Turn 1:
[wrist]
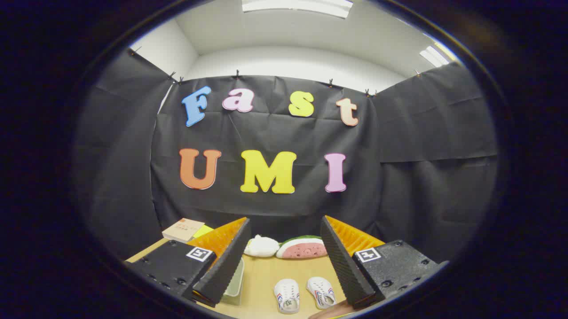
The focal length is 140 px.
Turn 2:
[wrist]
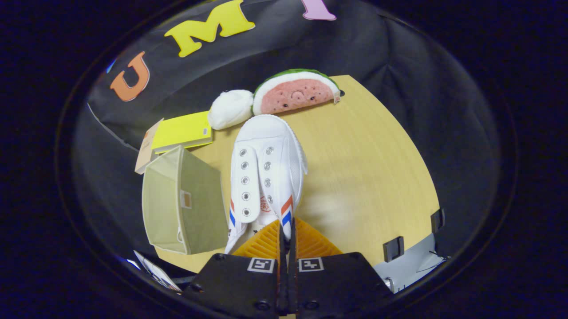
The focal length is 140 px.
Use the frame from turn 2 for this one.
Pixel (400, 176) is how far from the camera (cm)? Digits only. 21.1
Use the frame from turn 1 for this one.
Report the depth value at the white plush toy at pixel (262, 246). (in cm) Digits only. 55.1
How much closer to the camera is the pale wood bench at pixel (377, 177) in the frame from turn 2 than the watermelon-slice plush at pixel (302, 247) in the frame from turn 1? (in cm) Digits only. 33.1
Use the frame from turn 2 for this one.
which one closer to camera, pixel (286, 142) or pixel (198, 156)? pixel (286, 142)
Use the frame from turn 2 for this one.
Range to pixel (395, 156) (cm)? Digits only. 23.2
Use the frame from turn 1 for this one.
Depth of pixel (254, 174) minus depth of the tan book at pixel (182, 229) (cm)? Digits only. 34.8
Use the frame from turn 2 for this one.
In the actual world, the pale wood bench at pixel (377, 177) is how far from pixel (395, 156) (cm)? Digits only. 7.5
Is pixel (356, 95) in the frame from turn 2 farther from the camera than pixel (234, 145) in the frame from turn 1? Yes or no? no
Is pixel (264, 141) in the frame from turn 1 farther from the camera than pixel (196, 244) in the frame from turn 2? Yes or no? yes
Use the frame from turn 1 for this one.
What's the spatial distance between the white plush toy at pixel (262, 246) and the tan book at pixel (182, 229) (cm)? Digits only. 41.4
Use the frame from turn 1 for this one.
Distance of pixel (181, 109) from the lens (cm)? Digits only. 77.4
